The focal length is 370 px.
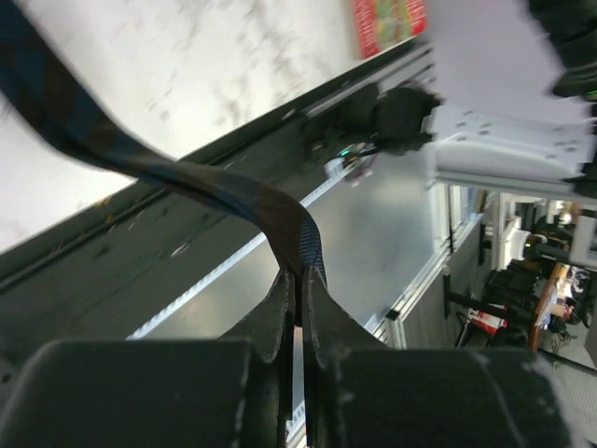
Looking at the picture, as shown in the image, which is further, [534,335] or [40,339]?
[534,335]

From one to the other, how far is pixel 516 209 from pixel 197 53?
1.369m

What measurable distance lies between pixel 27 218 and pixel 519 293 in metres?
4.474

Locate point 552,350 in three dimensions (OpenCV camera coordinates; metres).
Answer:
(2.364, 1.187, 3.433)

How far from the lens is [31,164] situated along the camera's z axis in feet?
0.997

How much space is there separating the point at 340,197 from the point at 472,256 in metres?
3.507

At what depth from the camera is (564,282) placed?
10.571 feet

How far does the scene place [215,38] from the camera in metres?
0.398

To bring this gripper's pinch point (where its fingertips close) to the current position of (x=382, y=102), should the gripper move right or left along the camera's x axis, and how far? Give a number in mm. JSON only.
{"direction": "right", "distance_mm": 109}

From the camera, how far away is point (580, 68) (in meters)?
0.222

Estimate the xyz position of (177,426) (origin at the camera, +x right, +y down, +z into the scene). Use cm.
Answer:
(-1.0, 1.6, 3.0)

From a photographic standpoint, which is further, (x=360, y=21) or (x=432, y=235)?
(x=432, y=235)

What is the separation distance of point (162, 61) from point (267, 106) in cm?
14.4

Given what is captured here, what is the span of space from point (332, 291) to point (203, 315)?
268mm

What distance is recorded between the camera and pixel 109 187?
0.353 meters

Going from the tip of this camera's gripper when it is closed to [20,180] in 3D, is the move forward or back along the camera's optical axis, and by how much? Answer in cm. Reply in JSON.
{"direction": "forward", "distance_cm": 15.1}

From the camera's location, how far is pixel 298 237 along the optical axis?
14.8cm

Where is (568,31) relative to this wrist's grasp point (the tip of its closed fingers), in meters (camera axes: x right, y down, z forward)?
(0.156, -0.132, 0.062)

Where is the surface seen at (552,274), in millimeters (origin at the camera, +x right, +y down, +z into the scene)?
(2143, 425, 3116)

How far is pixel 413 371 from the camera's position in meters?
0.032

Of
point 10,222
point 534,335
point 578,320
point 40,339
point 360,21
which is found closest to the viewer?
point 10,222

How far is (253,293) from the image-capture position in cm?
51.9

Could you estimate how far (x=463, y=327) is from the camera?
12.890 ft

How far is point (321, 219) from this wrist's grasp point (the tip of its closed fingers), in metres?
0.447

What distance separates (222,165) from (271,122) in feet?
0.319

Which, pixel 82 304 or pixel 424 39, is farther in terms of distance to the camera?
pixel 424 39

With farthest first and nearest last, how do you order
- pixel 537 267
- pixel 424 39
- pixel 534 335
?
pixel 537 267 > pixel 534 335 > pixel 424 39
